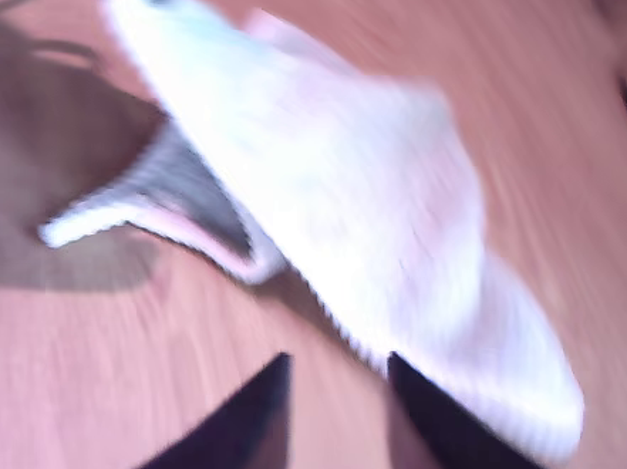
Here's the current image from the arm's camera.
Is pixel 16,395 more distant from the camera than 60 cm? No
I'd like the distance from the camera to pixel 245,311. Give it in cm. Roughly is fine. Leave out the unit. 29
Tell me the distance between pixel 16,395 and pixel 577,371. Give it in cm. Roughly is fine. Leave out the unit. 25
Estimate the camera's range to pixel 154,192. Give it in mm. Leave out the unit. 304
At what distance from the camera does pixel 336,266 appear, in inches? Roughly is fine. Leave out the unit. 11
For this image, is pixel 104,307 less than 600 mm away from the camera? Yes
